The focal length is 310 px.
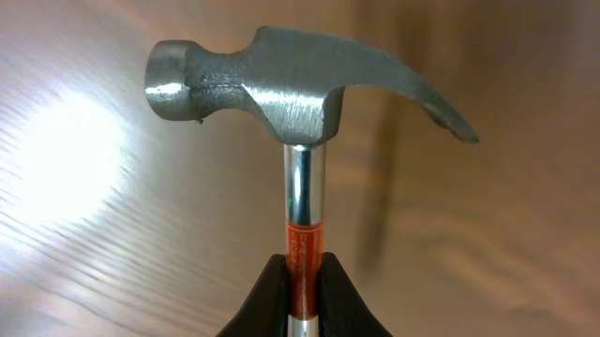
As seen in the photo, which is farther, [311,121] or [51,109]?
[51,109]

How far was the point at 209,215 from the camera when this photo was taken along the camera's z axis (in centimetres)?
18.7

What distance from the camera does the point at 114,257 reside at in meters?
0.19

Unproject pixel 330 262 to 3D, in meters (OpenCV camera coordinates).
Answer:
(0.009, 0.026, 0.084)

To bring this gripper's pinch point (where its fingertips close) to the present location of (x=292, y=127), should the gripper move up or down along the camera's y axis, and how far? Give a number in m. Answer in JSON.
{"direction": "up", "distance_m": 0.043}

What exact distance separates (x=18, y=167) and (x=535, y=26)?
0.988 ft

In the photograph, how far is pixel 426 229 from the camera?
0.673 feet

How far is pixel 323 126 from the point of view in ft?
0.22

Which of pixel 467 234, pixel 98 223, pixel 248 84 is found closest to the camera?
pixel 248 84

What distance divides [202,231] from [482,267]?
0.20 metres

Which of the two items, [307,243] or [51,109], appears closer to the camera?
[307,243]

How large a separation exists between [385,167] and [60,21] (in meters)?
0.19

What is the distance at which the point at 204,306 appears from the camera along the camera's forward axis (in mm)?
206

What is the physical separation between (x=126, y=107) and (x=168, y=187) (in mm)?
50

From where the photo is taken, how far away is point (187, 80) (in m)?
0.06

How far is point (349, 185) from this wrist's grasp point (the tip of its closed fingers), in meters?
0.10

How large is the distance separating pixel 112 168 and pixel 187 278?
84 millimetres

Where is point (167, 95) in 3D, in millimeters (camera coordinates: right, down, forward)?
(-27, -15, 63)

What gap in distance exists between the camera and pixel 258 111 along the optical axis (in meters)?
0.07

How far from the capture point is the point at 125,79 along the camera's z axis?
15.9 centimetres

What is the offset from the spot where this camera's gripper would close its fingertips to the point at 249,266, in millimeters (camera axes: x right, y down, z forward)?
(-31, 31, 105)

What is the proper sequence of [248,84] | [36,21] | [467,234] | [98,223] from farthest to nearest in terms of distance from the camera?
[467,234] → [98,223] → [36,21] → [248,84]

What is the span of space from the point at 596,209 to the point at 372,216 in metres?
0.16

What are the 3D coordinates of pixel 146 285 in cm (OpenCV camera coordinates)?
(-9.8, 7.7, 19.7)

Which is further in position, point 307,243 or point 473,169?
point 473,169

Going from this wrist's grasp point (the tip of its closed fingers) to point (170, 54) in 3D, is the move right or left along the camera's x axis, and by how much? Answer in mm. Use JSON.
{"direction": "left", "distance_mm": 26}

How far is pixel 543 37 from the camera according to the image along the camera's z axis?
17.4 cm
